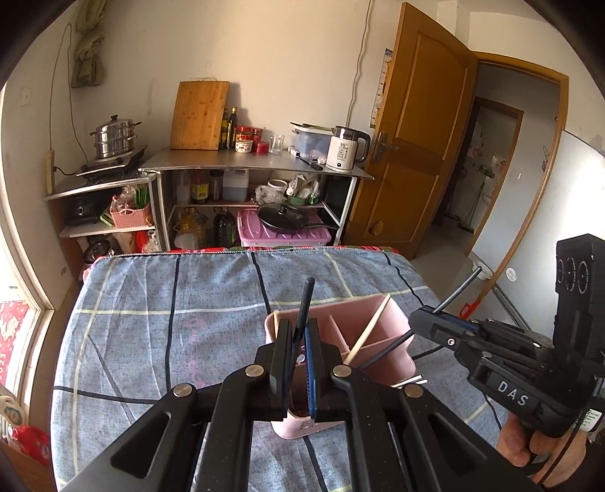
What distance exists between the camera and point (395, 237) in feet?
5.647

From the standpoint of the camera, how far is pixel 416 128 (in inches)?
45.21

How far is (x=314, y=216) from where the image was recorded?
1.530 meters

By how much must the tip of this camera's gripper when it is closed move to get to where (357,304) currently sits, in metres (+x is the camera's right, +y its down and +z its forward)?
(0.063, 0.008, 0.114)

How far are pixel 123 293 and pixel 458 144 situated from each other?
204.7cm

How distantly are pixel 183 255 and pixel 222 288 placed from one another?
0.432 ft

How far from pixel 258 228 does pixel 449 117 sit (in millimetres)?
1530

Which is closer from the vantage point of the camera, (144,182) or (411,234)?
(144,182)

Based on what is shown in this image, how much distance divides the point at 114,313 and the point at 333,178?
149.2 centimetres

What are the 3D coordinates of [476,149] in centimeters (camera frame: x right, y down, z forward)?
(262.1, -171.5, 237.5)

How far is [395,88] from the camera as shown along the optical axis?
955 millimetres

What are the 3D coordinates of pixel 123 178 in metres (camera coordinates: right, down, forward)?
(-0.812, -0.399, 0.787)

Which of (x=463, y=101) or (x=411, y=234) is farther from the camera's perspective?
(x=411, y=234)

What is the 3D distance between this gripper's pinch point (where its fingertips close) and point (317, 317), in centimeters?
10.5

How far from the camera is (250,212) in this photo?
143.1cm

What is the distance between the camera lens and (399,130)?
1137 millimetres

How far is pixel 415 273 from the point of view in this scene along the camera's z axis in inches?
21.65

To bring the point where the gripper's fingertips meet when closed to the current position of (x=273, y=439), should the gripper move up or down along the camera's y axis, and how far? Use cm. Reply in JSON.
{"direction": "down", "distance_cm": 17.6}

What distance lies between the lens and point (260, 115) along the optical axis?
1.218m

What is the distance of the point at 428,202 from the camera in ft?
5.183

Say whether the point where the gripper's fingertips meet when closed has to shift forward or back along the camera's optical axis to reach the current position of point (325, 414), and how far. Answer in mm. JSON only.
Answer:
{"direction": "back", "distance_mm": 65}

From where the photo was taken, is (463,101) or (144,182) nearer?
(144,182)

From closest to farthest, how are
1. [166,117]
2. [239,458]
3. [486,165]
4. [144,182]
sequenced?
[239,458], [144,182], [166,117], [486,165]

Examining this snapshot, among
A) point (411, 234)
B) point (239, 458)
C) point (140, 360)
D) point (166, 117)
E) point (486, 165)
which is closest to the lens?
point (239, 458)

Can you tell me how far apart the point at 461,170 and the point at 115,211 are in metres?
3.758

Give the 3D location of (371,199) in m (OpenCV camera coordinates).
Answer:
(0.466, -0.427, 1.422)

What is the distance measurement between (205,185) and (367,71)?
1353 mm
